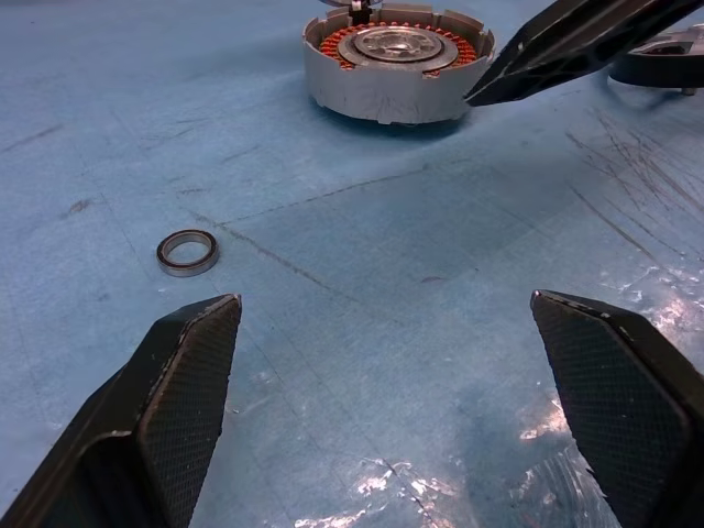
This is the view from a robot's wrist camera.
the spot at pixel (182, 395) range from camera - 7cm
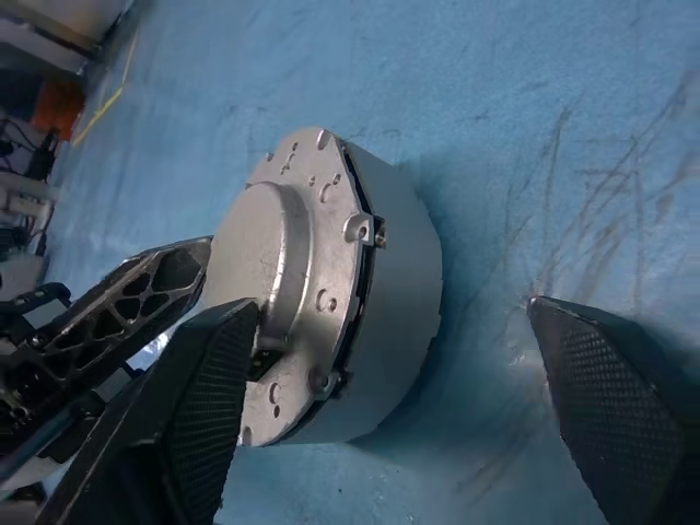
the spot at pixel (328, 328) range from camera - 10cm
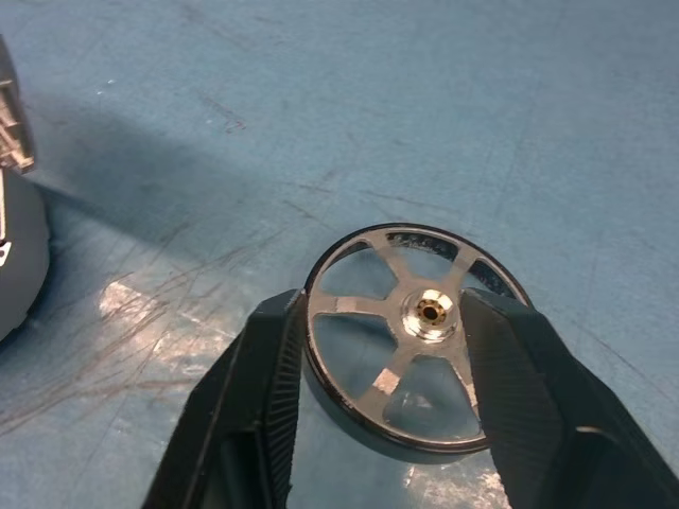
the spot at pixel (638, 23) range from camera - 24cm
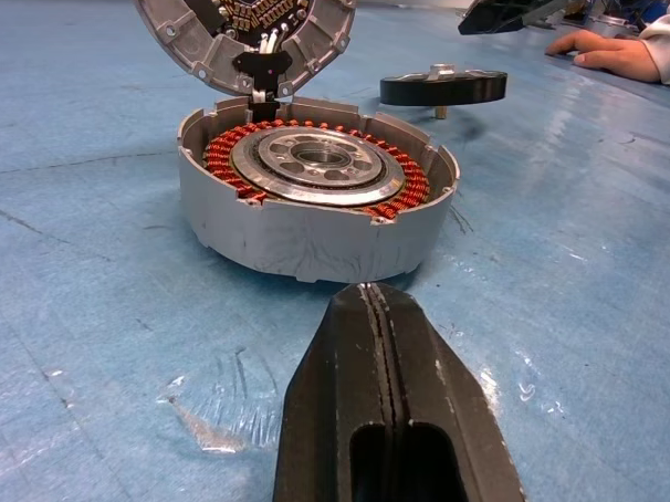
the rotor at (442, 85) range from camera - 26cm
